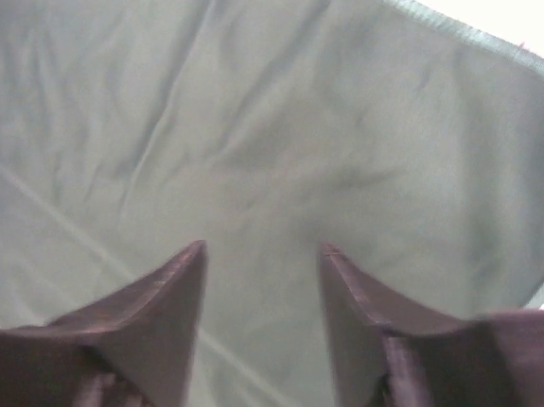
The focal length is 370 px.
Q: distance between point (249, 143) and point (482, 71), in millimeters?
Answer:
Looks like 123 millimeters.
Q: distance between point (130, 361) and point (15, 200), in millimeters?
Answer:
Looks like 284 millimeters.
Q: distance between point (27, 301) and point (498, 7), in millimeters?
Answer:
Looks like 391 millimeters.
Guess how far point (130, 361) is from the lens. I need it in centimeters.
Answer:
Approximately 7.9 centimeters.
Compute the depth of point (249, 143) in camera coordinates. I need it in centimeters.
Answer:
It's 21.5 centimeters away.
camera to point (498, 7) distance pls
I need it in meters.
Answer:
0.160 meters.
